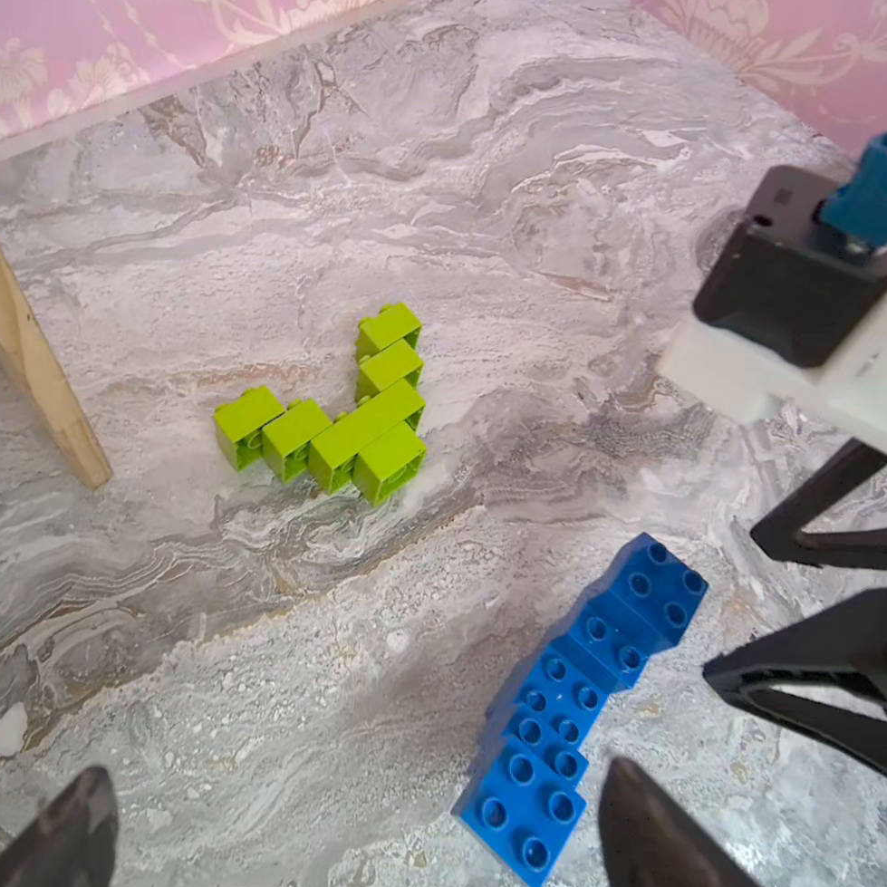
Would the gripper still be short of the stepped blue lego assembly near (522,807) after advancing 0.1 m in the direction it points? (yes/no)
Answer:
No
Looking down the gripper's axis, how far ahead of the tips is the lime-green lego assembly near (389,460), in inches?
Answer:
8.3
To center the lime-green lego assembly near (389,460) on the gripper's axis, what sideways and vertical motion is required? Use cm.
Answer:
right by 1.4 and down by 5.8
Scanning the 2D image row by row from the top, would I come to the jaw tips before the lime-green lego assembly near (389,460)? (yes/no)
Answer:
No
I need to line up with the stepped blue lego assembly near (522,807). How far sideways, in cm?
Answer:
right by 5.4
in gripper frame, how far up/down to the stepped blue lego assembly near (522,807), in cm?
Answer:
down by 10.5
